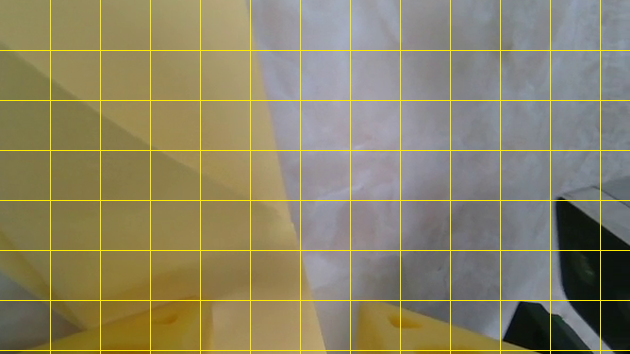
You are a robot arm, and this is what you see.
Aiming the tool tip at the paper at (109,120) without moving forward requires three centimetres to the left and five centimetres up.
